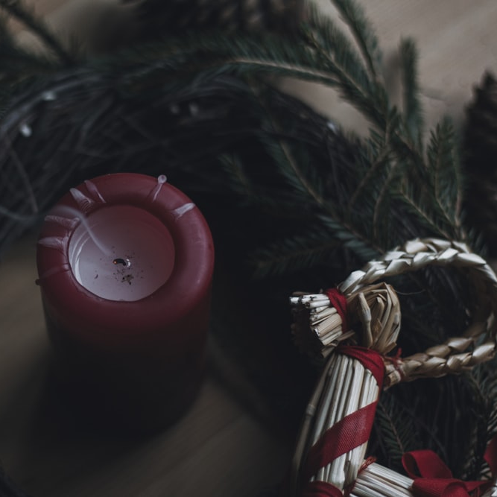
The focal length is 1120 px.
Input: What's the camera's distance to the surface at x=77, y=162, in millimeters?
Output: Roughly 525 mm.
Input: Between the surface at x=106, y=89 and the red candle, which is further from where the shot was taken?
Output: Probably the surface at x=106, y=89.
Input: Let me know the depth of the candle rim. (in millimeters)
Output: I'd say 418 mm.
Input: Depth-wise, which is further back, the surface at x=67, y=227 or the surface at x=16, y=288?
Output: The surface at x=16, y=288, by depth.
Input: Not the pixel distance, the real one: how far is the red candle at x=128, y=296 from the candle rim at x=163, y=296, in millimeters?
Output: Roughly 22 mm.
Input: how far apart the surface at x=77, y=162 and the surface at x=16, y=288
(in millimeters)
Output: My estimate is 70 mm.
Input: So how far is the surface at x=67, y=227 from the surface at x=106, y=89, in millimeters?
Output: About 116 mm, straight-line.
